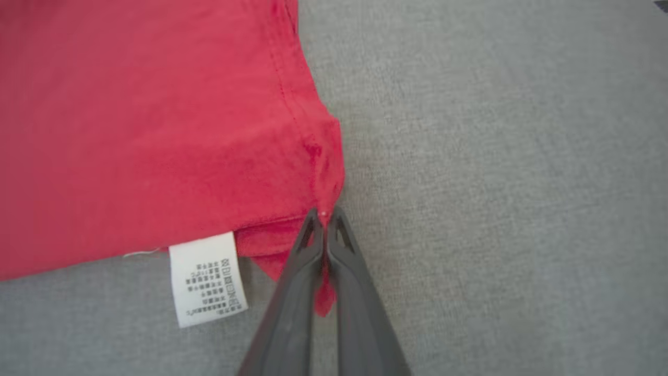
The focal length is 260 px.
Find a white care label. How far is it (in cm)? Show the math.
Position in the image: (206, 278)
Endpoints: (197, 241), (214, 319)
Apparent span = √((214 - 197)² + (319 - 241)²) = 80 px
Real span ≈ 3.1 cm
Depth = focal length · real span / apparent span = 260 · 3.1 / 80 = 10.1 cm
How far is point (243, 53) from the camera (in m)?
0.132
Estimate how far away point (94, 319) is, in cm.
10.6
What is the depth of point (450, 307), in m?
0.102
